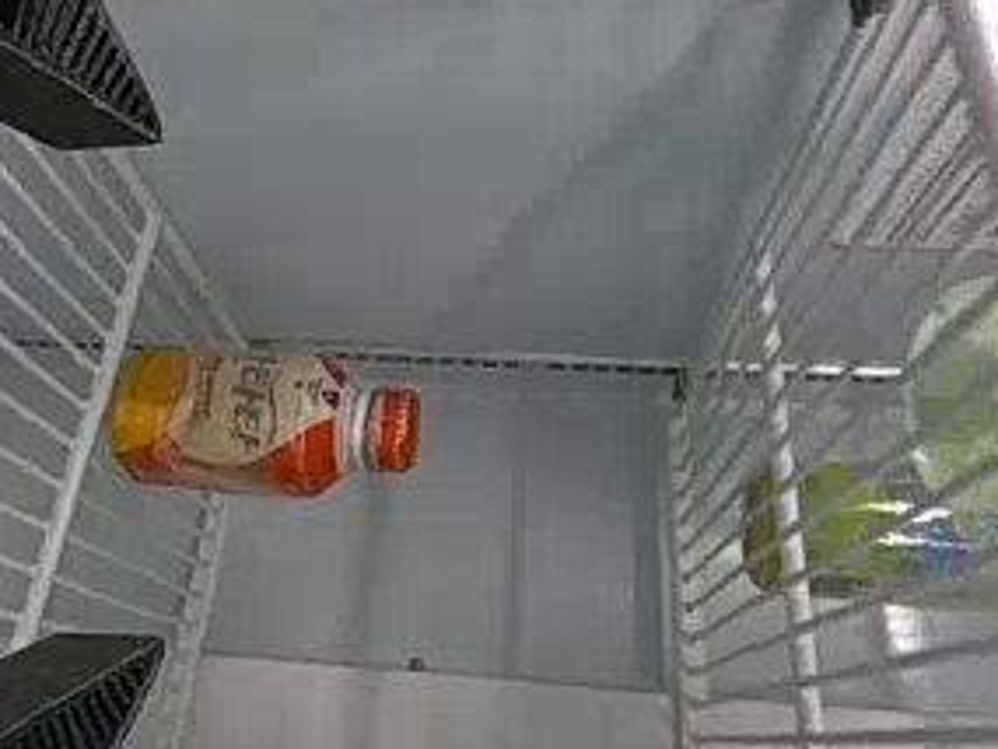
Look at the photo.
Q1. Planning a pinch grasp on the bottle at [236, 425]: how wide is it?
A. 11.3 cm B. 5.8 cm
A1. B.

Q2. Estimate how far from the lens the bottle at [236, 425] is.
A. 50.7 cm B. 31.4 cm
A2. B.

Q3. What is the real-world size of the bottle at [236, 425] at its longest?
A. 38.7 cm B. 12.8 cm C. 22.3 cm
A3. B.

